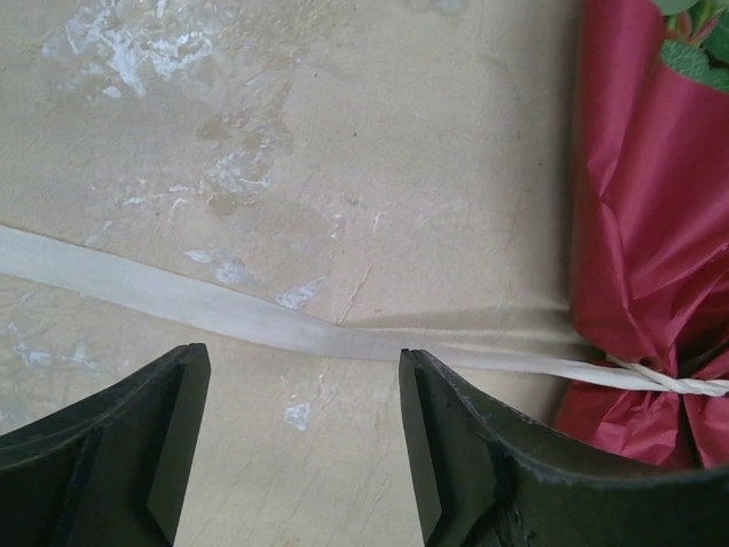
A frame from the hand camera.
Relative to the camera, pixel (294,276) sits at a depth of 27 cm.
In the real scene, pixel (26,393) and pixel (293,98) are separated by 21 cm, point to point.
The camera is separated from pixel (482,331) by 29 cm.
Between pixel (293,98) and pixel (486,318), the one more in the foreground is pixel (293,98).
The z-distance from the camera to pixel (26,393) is 25 cm.
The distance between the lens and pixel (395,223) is 27 cm.
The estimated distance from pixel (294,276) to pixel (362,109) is 9 cm.
